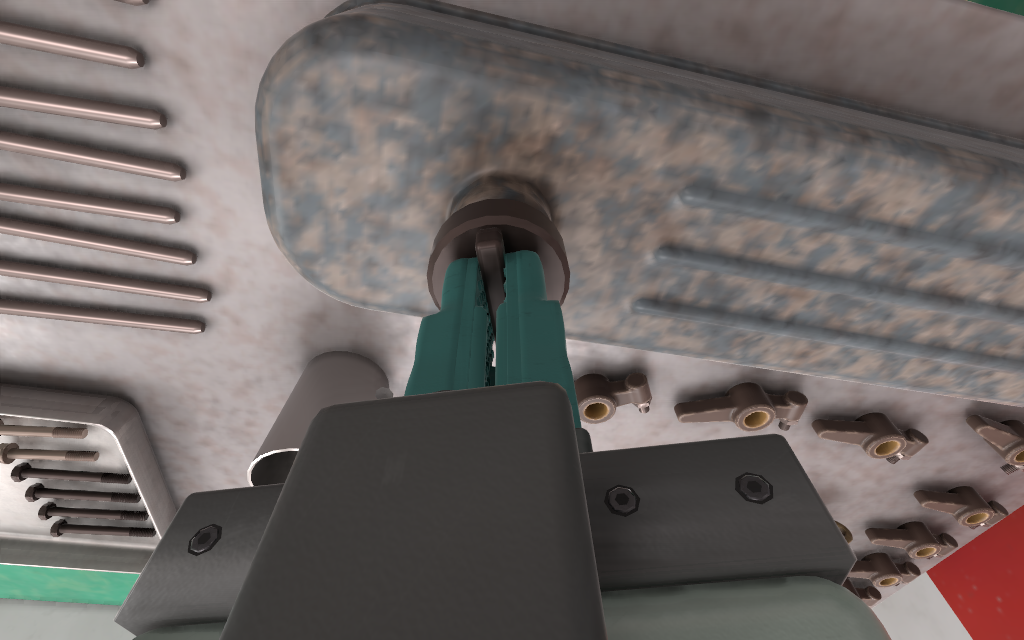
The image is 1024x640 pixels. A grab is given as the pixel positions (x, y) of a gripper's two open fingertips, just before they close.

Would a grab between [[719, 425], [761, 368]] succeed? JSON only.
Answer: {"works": true}

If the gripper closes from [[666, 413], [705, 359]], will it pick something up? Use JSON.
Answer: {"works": false, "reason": "off_balance"}

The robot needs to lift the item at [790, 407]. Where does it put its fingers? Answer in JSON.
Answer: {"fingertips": [[721, 423], [762, 371]]}

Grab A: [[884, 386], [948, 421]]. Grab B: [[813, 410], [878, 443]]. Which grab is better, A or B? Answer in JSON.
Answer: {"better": "B", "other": "misses"}

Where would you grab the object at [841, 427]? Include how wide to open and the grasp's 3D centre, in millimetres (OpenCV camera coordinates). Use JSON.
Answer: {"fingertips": [[856, 448], [863, 407]], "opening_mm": 51, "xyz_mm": [273, 85, 376]}

